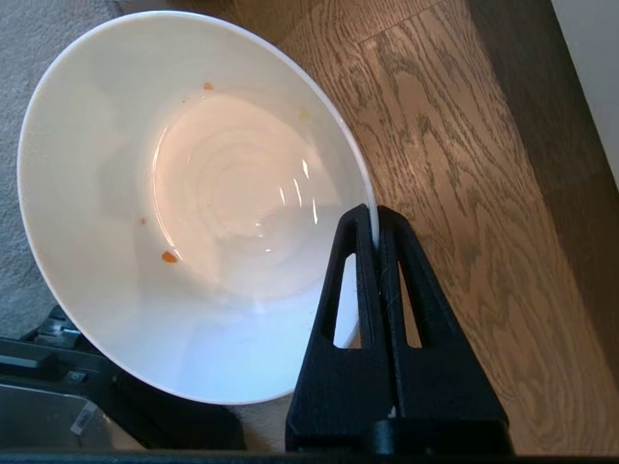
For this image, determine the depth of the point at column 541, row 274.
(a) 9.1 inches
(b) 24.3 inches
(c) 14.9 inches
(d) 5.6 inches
(b) 24.3 inches
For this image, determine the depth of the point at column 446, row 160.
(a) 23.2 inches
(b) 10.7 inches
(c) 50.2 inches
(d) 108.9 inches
(a) 23.2 inches
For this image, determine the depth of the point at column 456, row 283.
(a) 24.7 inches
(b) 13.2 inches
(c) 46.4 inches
(a) 24.7 inches
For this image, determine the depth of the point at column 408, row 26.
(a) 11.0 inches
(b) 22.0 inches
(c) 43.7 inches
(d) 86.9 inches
(b) 22.0 inches
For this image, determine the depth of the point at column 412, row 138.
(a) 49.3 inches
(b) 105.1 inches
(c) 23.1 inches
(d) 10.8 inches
(c) 23.1 inches
